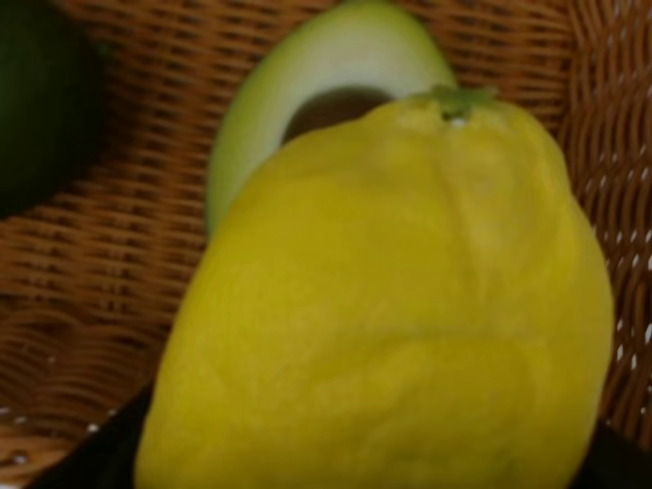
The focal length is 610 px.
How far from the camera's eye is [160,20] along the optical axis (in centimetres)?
18.9

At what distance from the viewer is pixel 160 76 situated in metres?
0.189

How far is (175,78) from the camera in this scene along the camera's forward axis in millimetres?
189

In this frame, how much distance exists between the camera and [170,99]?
18.9 cm

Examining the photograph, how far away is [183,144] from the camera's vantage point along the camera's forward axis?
0.189 meters

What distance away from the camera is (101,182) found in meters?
0.188
